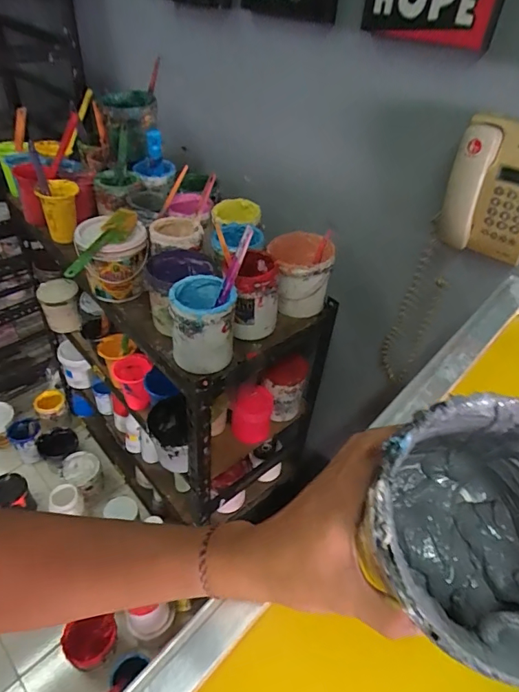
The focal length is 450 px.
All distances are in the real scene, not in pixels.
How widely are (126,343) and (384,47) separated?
30.10 inches

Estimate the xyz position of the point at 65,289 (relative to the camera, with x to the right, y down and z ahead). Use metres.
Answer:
(-0.518, -0.149, 1.202)

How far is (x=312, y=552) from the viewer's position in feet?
0.938

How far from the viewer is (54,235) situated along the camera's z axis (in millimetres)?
1012

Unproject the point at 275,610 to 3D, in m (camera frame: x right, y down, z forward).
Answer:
(0.014, 0.226, 0.386)

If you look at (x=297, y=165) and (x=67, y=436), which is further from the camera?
(x=67, y=436)

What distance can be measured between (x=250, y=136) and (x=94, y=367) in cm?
71.1

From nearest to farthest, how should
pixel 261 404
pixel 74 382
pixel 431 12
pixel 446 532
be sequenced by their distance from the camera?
pixel 446 532
pixel 431 12
pixel 261 404
pixel 74 382

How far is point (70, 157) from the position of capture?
1.152 meters

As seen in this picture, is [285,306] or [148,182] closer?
[285,306]

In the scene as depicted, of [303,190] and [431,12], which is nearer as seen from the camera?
[431,12]

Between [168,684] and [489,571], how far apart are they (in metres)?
0.239

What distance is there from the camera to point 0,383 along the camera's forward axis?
1736 millimetres

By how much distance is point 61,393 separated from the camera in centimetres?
165.4

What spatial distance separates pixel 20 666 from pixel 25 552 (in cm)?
116.1

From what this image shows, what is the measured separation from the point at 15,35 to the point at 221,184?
868mm

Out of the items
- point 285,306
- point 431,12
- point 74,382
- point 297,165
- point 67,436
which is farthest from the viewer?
point 67,436

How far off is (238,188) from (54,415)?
1055 millimetres

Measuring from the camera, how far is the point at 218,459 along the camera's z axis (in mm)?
1002

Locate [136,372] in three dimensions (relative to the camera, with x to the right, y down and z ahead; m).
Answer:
(-0.288, 0.062, 1.056)

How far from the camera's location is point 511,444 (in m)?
0.272

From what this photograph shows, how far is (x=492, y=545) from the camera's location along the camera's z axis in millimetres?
302

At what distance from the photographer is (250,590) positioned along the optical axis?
303mm
